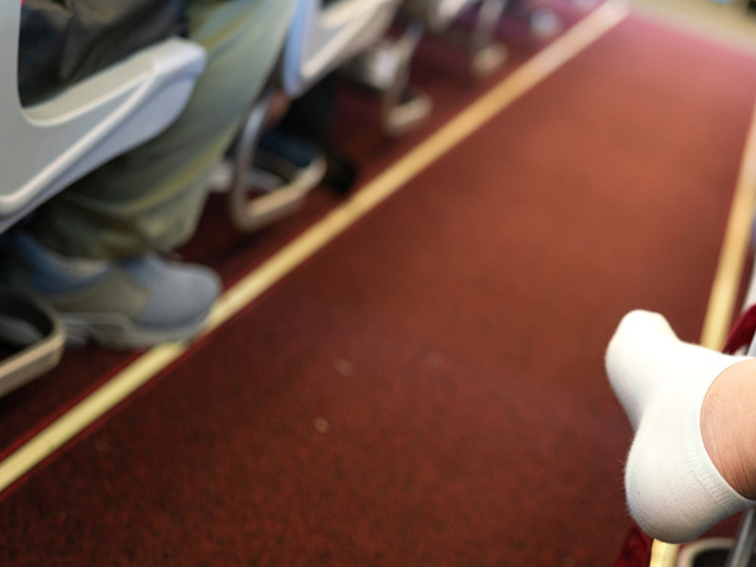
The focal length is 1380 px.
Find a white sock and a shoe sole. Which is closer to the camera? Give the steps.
White sock: pixel (667, 428), depth ≈ 107.1 cm
Shoe sole: pixel (124, 331), depth ≈ 169.2 cm
Comparison: 107.1 < 169.2
Closer: white sock
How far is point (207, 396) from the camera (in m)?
1.662
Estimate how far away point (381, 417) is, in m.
1.720
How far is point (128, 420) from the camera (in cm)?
157.4
